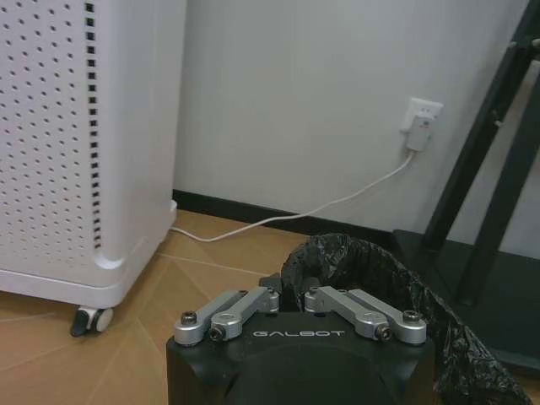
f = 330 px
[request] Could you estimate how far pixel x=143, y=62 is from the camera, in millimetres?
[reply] Pixel x=143, y=62 sits about 457 mm away.
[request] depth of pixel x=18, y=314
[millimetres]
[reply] Looks like 559 mm.
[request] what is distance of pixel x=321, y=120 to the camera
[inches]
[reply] Estimated at 34.2 in.
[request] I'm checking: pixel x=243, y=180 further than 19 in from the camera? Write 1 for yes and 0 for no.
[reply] 1
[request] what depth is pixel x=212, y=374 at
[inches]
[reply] Estimated at 5.1 in.
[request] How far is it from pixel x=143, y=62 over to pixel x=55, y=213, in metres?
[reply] Approximately 0.246 m.
